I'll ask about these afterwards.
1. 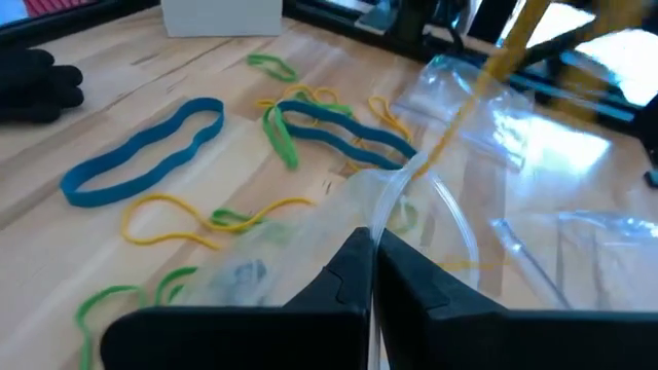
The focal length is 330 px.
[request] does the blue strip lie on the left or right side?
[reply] left
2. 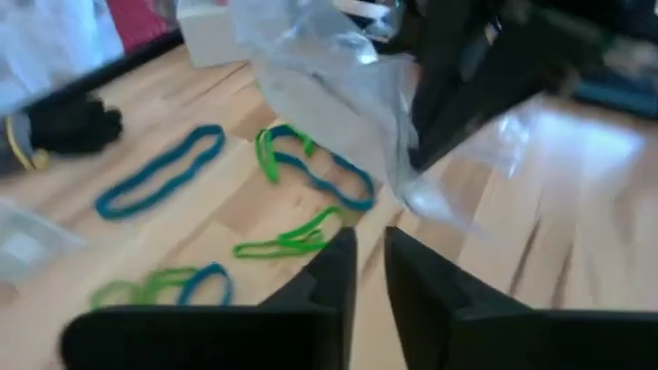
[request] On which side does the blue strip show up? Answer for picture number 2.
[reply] left
